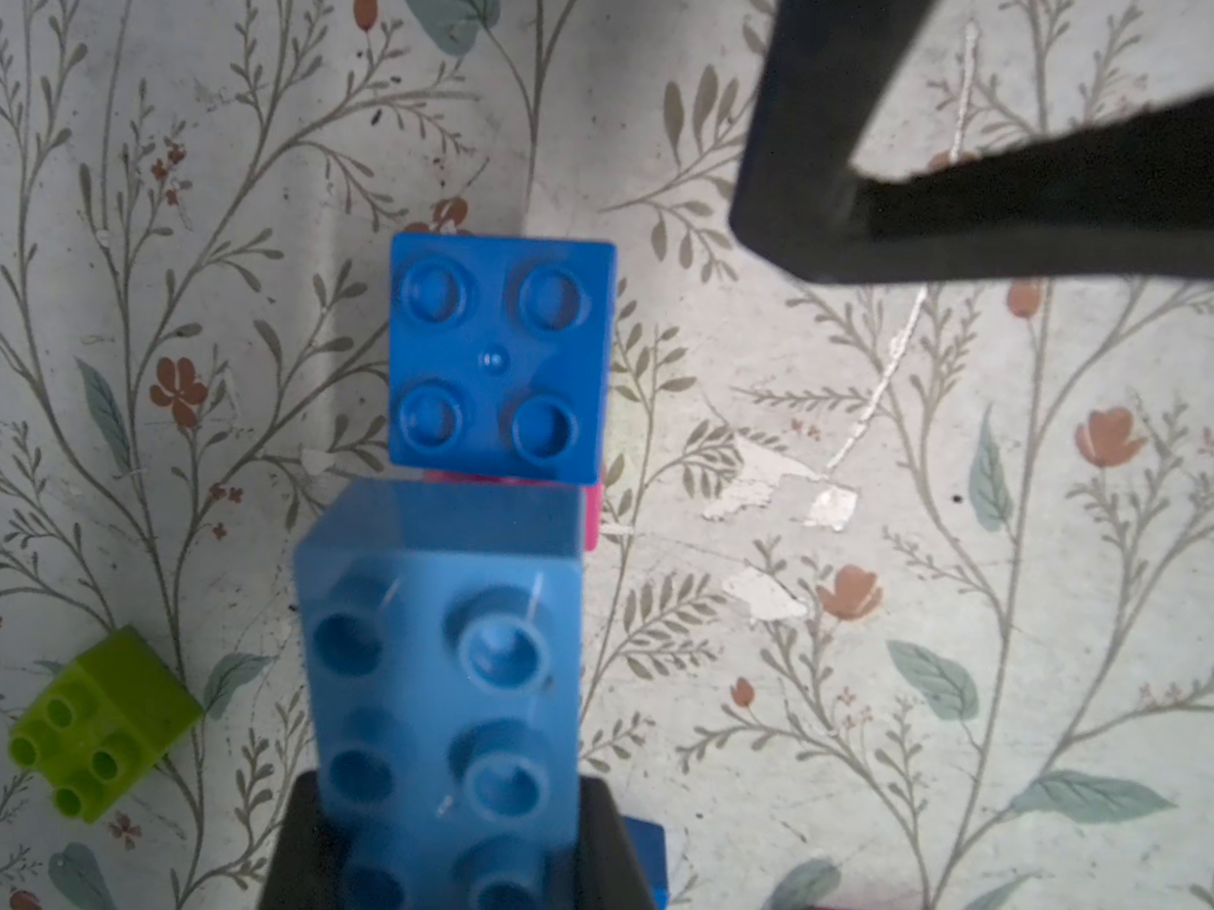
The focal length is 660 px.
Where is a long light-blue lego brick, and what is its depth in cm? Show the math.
Position in the image: (433, 572)
Opposite edges: (318, 751), (578, 756)
Size in pixels = √((578 - 318)² + (756 - 751)²) = 260 px
Real size ≈ 2.8 cm
Distance from the camera = focal length × real size / size in pixels = 660 × 2.8 / 260 = 7.1 cm
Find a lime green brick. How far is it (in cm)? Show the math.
Position in the image: (114, 711)
Opposite edges: (55, 677), (146, 770)
Size in pixels = √((146 - 55)² + (770 - 677)²) = 130 px
Real size ≈ 3.1 cm
Distance from the camera = focal length × real size / size in pixels = 660 × 3.1 / 130 = 15.7 cm
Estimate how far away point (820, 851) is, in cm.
15.8
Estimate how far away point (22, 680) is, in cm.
19.1
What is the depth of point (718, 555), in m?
0.150
